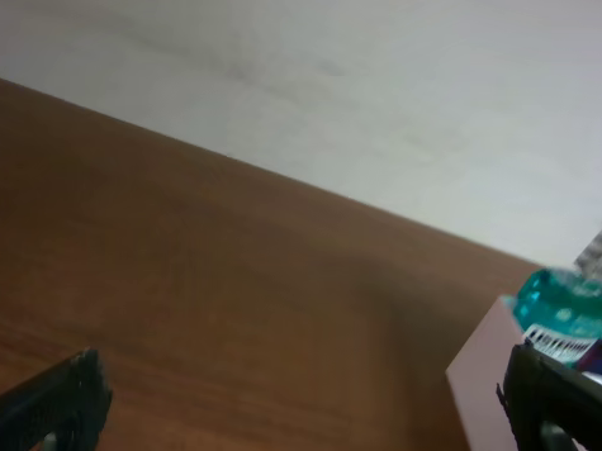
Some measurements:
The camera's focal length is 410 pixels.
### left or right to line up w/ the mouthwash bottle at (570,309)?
right

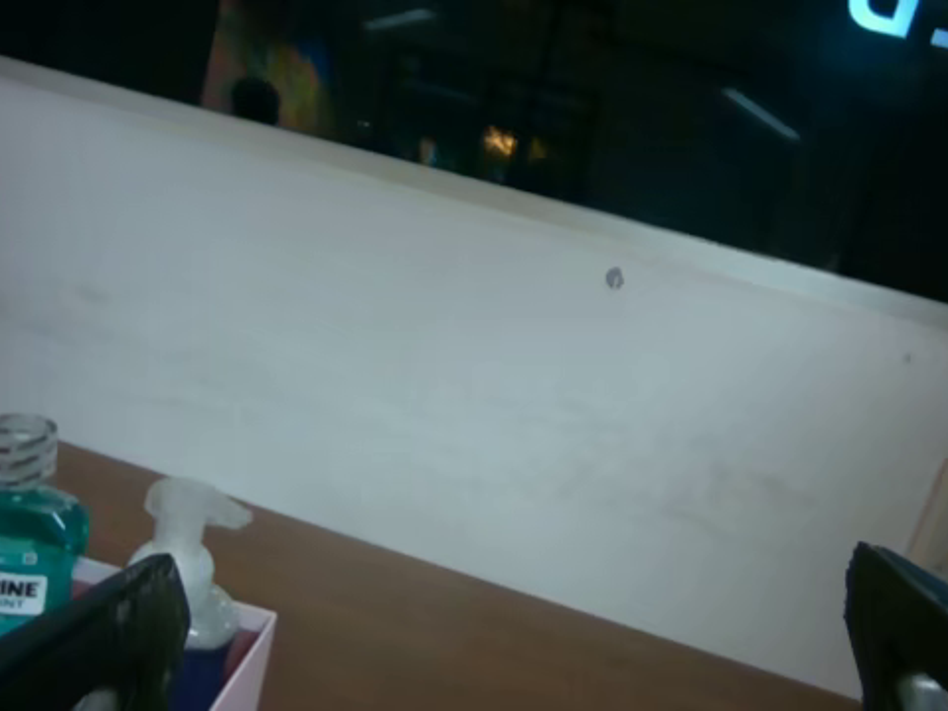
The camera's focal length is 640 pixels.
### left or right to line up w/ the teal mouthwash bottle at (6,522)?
left

